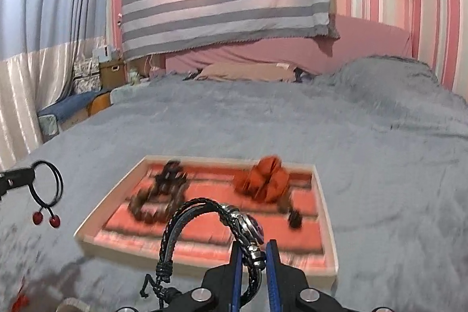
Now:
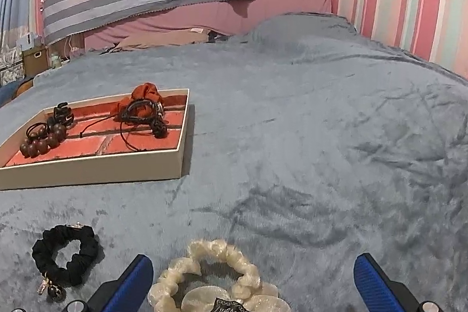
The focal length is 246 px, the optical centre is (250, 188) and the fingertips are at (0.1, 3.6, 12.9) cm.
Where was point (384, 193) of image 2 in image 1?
out of view
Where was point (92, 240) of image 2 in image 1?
out of view
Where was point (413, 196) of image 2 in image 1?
out of view
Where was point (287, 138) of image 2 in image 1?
[413, 244]
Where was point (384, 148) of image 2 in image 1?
out of view
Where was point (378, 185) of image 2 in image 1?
out of view
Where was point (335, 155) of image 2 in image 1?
[449, 267]
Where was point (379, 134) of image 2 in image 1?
out of view
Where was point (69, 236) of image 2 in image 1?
out of view
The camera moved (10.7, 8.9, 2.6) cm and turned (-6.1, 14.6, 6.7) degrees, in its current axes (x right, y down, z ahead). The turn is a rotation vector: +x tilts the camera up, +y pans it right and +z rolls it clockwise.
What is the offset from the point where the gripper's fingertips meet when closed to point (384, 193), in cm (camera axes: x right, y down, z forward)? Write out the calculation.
In image 1: out of view, so can't triangulate
Estimated depth ≈ 22.9 cm
Right of the camera ≈ 13.9 cm
Down from the camera ≈ 0.6 cm
Offset = (right, down, depth) − fingertips = (13.9, 0.6, 22.9) − (0.1, 3.6, 12.9) = (13.8, -3.0, 10.0) cm
Would closing now pinch that exact spot? no
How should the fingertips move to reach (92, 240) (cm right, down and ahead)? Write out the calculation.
In image 1: out of view, so can't triangulate
Estimated depth ≈ 16.4 cm
Right of the camera ≈ -12.7 cm
Down from the camera ≈ 4.2 cm
Offset = (right, down, depth) − fingertips = (-12.7, 4.2, 16.4) − (0.1, 3.6, 12.9) = (-12.8, 0.6, 3.5) cm
Would closing now pinch that exact spot? no
